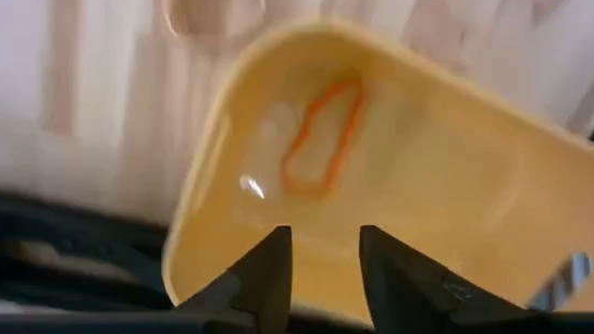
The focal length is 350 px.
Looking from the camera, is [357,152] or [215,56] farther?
[357,152]

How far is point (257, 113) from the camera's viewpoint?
0.202 metres

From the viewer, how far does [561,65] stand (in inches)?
8.08

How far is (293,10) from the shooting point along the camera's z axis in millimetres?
184

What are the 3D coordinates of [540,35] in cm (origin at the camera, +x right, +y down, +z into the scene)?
(13.6, -7.3, 19.8)

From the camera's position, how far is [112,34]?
0.182 metres

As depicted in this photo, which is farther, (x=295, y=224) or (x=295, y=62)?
(x=295, y=224)

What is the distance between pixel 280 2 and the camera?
0.182 meters

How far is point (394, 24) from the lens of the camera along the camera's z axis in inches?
7.50

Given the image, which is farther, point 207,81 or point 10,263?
point 10,263

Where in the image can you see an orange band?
[322, 139]

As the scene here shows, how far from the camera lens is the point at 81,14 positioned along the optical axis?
17.8cm

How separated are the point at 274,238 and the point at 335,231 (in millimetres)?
148

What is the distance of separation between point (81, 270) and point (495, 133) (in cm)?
28.0

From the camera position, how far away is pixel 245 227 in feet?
0.735

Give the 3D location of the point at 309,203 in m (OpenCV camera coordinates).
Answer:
(0.008, 0.024, 0.229)

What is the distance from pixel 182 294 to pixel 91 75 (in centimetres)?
12.6

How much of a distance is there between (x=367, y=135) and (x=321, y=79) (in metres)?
0.044
